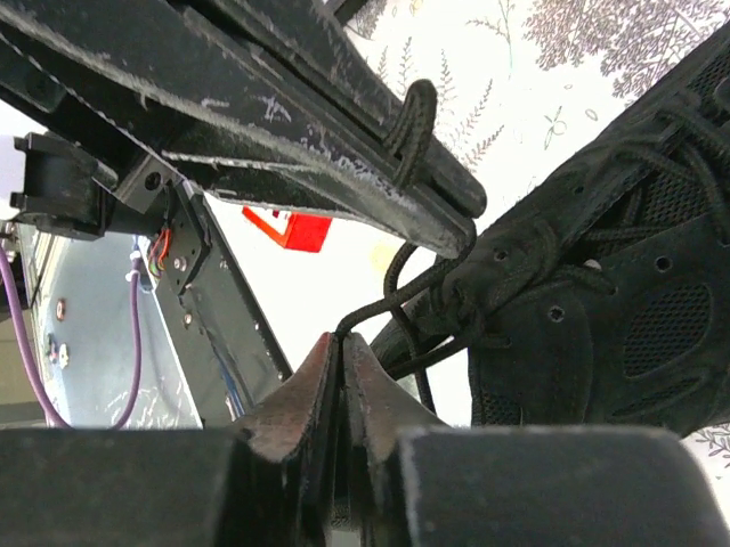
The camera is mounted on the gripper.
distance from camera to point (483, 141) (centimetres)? 26.7
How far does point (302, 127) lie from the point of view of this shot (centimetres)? 9.7
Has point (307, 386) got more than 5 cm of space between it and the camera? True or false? True
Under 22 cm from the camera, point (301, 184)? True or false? True
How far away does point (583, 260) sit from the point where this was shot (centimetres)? 14.2
